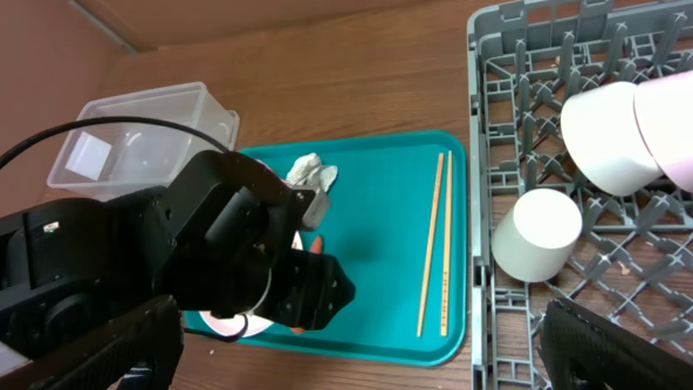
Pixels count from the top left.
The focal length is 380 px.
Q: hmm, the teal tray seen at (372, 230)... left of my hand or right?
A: right
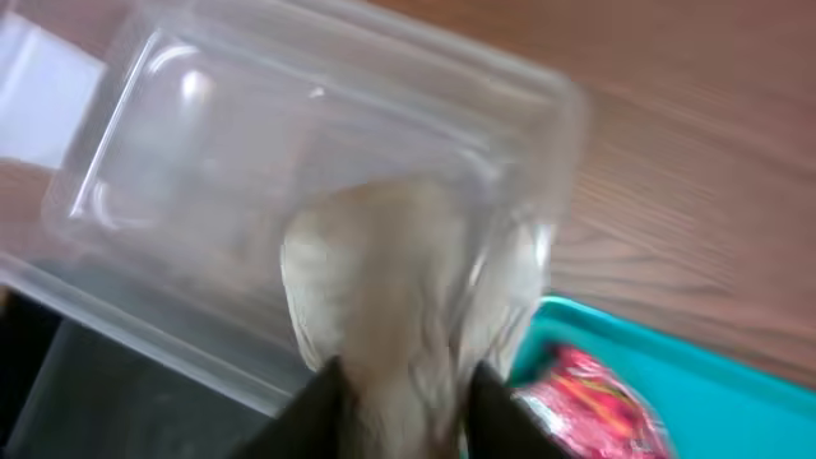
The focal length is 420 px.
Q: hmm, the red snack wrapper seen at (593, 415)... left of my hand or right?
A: right
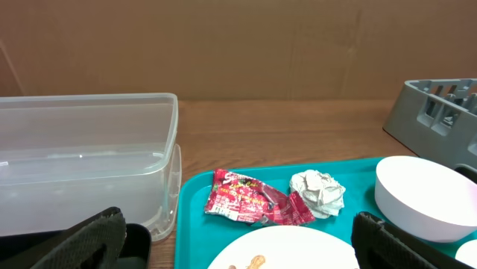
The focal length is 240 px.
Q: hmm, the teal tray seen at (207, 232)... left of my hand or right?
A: left
